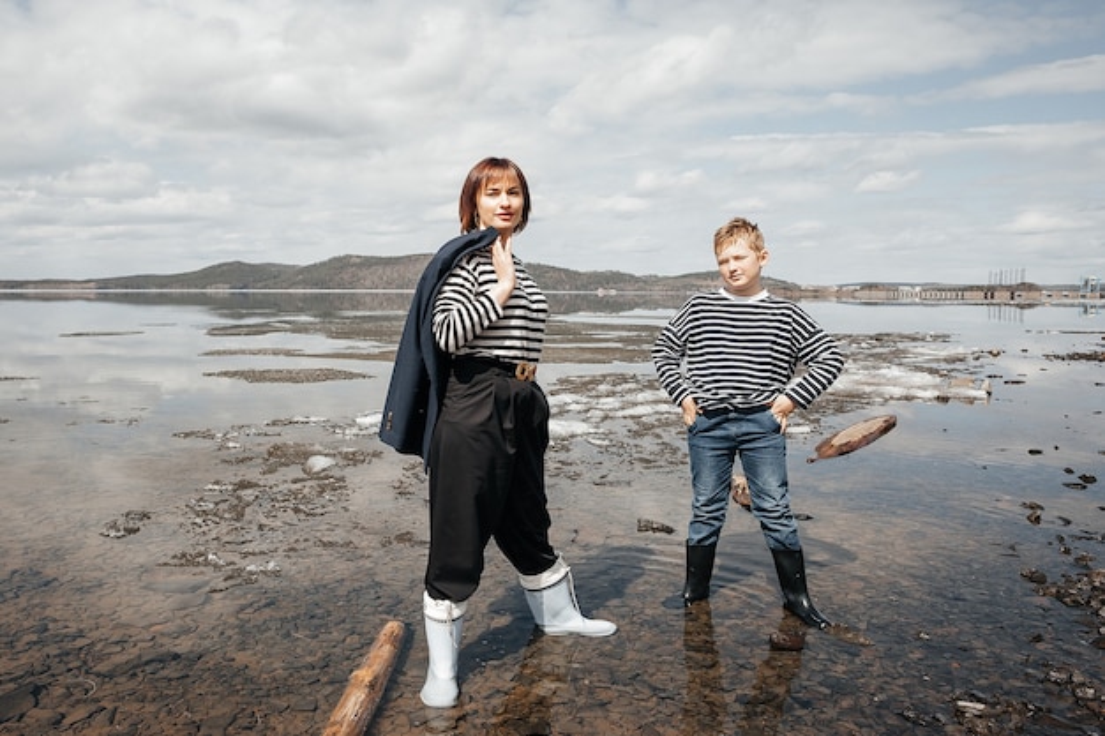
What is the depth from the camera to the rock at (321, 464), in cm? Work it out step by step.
Opposite edges: (303, 466), (336, 462)
Physical span across the view ≈ 38.1 cm
Apparent span = sqrt((336 - 303)^2 + (466 - 462)^2) = 33 px
Focal length ≈ 770 px
Distance = focal length * physical span / apparent span = 770 * 38.1 / 33 = 889.0 cm
